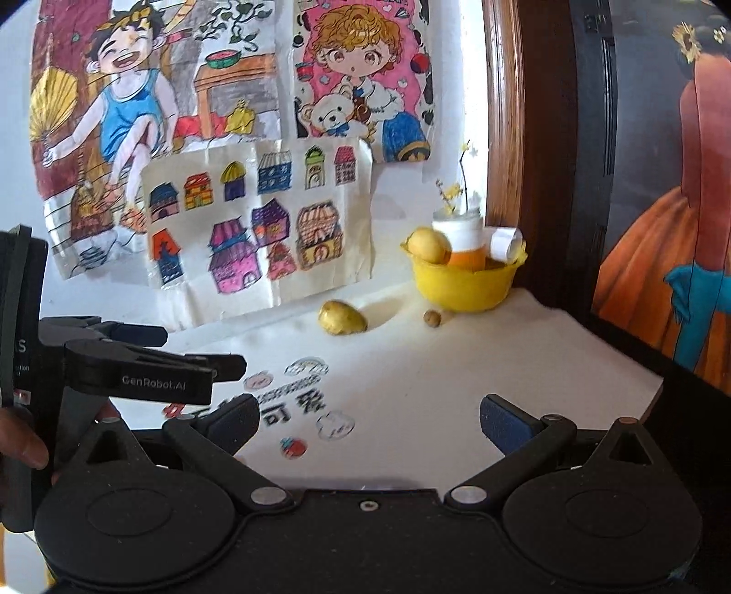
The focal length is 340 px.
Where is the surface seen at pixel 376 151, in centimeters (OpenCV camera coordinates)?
(1.2, -27.3, 52.7)

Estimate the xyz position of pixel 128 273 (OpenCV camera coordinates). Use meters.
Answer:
(-0.352, -0.060, 0.406)

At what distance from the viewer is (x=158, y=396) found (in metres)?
0.155

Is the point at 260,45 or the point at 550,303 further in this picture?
the point at 550,303

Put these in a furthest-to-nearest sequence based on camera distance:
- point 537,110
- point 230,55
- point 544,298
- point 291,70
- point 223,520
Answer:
point 544,298 → point 537,110 → point 291,70 → point 230,55 → point 223,520

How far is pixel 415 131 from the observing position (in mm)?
543

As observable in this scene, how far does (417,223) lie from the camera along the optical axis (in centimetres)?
63.3

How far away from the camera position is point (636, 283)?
56.5cm

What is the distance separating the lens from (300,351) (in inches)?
19.60

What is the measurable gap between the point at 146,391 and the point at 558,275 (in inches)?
32.45

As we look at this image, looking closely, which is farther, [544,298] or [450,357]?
[544,298]

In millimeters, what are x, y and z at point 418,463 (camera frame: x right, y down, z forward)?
(49, 150, 322)

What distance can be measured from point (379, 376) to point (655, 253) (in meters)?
0.605

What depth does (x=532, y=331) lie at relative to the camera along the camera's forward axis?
1.645 feet

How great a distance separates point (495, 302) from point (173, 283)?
507mm

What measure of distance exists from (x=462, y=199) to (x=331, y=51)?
13.27 inches

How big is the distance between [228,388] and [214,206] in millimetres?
254

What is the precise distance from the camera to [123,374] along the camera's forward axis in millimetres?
138

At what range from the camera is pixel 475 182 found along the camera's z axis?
1.979 ft

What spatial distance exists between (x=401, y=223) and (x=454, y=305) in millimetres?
188

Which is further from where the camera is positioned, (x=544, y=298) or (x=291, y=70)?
(x=544, y=298)

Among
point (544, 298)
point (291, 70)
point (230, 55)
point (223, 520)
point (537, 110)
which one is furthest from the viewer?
point (544, 298)

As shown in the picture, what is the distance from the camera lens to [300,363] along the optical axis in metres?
0.472
